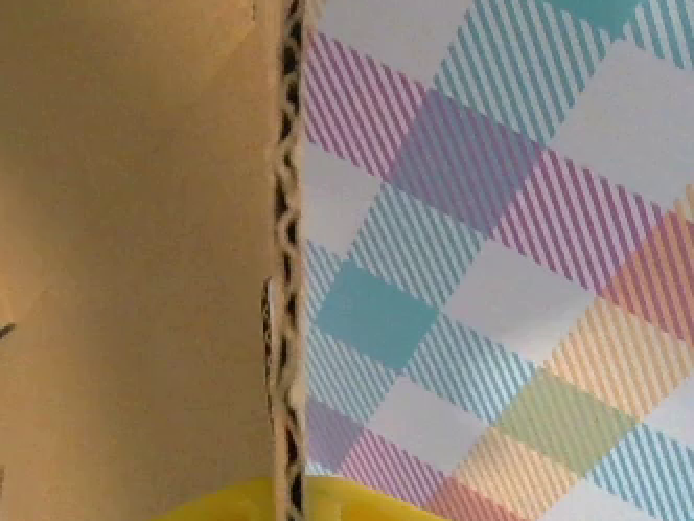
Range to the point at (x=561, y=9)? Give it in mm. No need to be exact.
496 mm
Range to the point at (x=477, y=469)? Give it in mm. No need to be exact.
768 mm
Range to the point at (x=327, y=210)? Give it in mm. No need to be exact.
651 mm
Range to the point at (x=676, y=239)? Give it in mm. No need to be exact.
561 mm
